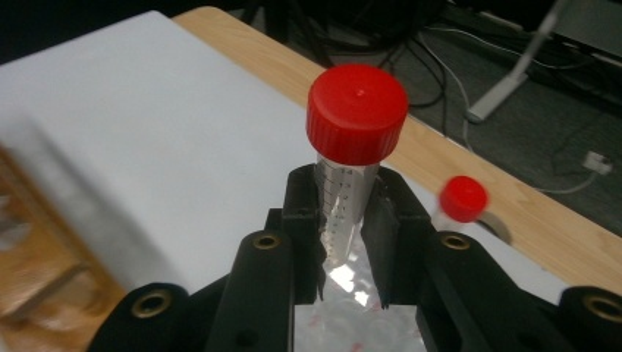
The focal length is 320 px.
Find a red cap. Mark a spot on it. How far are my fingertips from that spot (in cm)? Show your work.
Where the fingertips would meet: pixel (335, 200), depth: about 11.2 cm
Red cap: pixel (357, 110), depth: about 5.2 cm
Forward = object depth - fingertip depth = 5.2 - 11.2 = -6.0 cm
Right of the fingertips: about -0.1 cm
Down from the fingertips: about -1.9 cm
Distance = sqrt(forward^2 + right^2 + down^2) = sqrt((-6.0)^2 + (-0.1)^2 + (-1.9)^2) = 6.3 cm
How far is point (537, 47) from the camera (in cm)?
126.1
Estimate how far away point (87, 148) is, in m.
0.323
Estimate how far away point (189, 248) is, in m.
0.261
